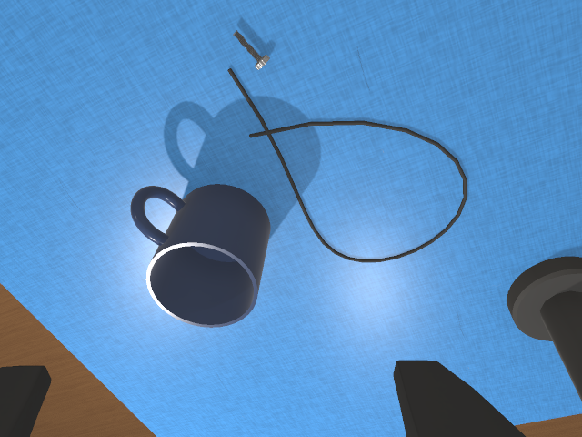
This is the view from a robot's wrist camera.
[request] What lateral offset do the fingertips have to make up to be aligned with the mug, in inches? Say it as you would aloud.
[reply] two inches left
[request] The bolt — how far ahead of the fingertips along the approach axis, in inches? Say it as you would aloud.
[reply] eleven inches
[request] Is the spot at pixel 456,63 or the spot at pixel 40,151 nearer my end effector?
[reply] the spot at pixel 456,63
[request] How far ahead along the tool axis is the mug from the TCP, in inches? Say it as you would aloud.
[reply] ten inches
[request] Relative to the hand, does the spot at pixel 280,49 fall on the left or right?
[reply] right
